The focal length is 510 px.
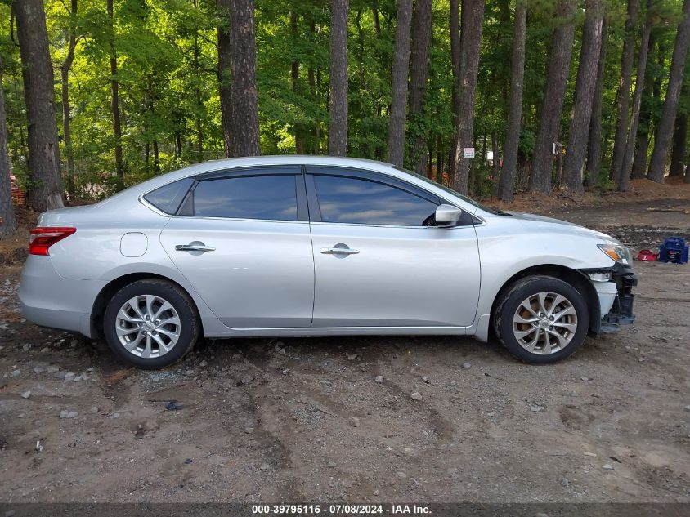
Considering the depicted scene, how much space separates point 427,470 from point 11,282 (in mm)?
6842

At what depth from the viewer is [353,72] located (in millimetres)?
17563

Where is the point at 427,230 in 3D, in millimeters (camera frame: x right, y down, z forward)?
(704, -238, 4351)

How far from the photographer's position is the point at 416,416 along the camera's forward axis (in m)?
3.61

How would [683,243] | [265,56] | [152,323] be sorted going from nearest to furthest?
[152,323], [683,243], [265,56]

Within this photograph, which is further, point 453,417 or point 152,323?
point 152,323

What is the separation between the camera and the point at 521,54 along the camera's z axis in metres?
16.4

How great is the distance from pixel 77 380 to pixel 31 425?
710 millimetres

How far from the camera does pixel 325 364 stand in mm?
4469

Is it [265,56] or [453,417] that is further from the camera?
[265,56]

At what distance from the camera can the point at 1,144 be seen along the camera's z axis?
8.70 metres

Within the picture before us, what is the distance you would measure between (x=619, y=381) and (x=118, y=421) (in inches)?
153

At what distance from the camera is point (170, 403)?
3827mm

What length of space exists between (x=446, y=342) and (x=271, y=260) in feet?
6.30

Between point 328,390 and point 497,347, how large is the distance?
1775mm

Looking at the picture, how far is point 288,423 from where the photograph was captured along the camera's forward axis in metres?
3.54

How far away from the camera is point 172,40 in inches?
639

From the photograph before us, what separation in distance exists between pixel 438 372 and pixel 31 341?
3957mm

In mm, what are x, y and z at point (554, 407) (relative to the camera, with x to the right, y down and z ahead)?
(1547, 1098, 3745)

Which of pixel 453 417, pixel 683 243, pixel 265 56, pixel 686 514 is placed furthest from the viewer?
pixel 265 56

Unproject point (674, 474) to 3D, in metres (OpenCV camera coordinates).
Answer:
(1.92, 1.26, 2.96)

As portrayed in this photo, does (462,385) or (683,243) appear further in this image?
(683,243)

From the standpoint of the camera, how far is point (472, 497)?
9.06ft
